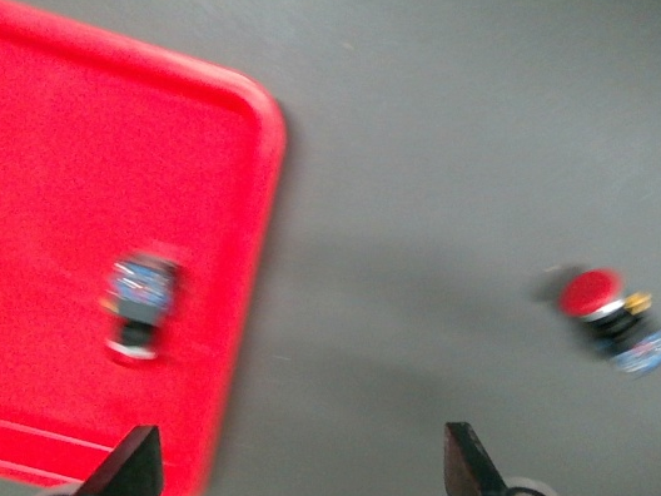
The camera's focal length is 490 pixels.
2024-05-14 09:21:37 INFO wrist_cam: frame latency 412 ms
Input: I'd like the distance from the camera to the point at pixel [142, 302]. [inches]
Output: 12.7 in
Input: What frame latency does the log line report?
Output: 412 ms
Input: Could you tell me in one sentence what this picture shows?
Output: A blurry view looks down past two dark gripper fingers at a grey surface, with a red tray holding a small push-button-like part on the left and a similar part with a red round cap lying on the right.
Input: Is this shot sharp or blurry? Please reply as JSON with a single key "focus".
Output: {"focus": "blurry"}
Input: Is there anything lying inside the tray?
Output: Yes, there is a small object lying inside it.
